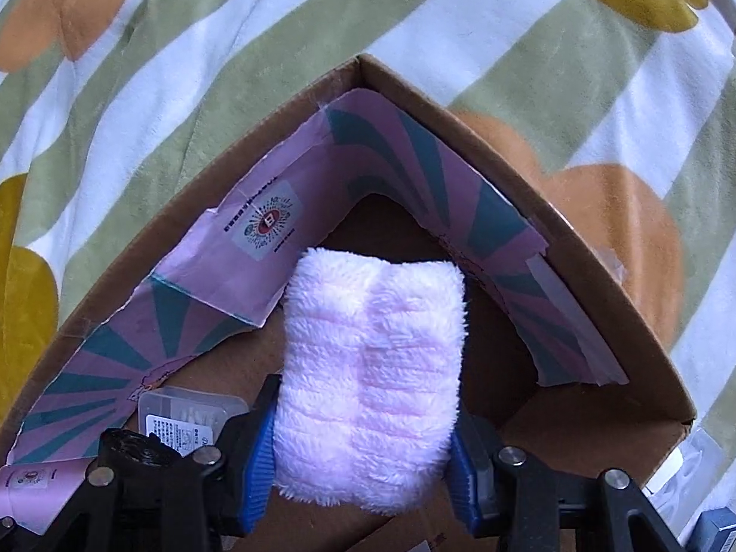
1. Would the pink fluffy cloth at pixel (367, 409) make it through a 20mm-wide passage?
no
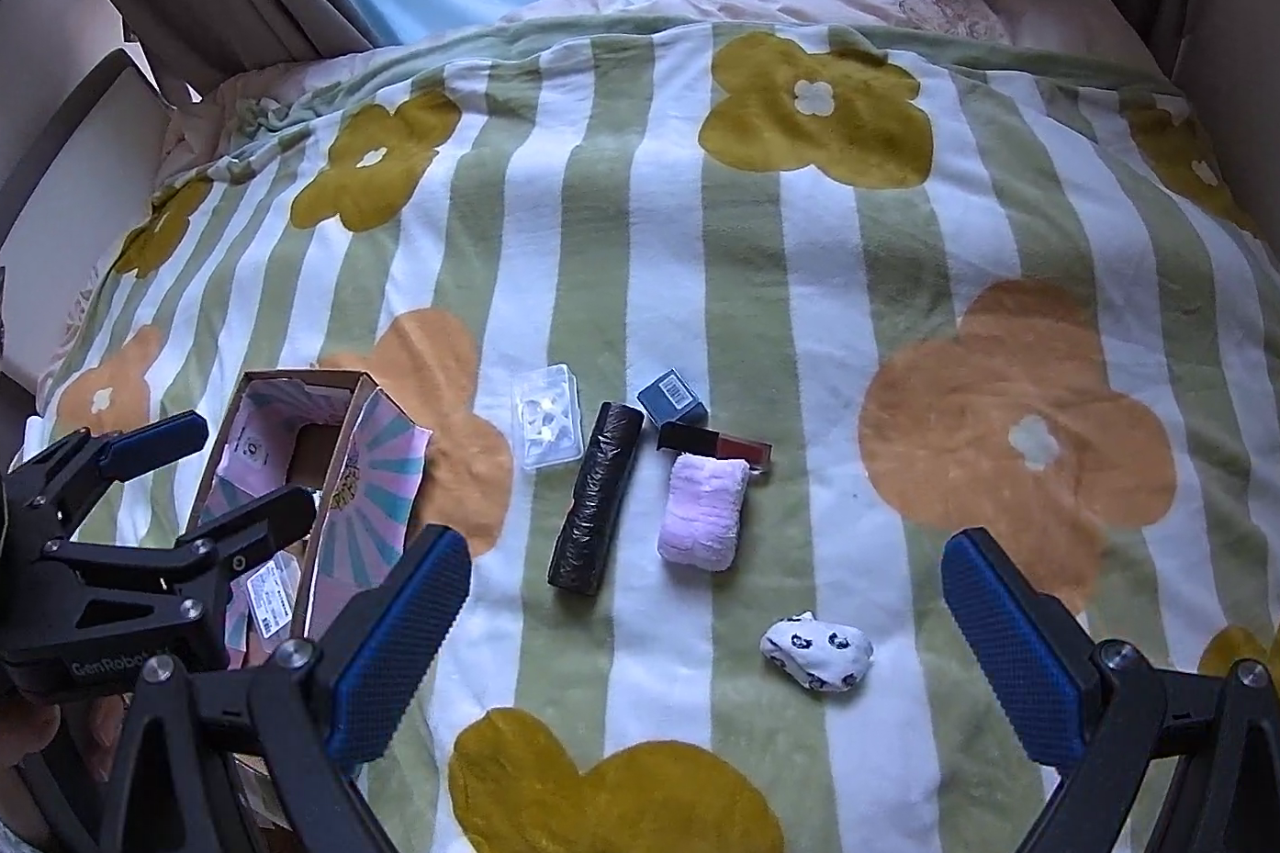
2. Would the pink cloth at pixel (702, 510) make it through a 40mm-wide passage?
no
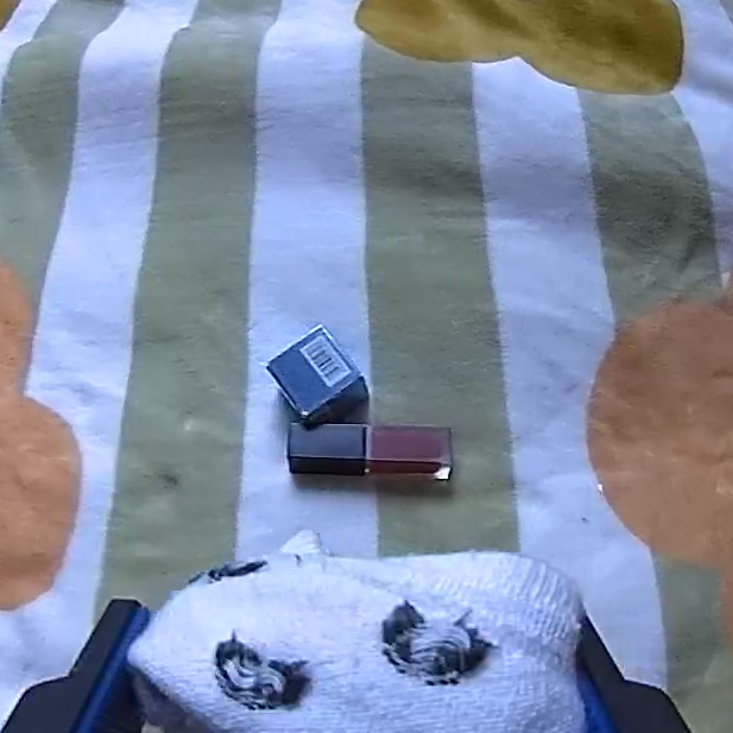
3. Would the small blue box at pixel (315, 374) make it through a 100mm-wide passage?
yes
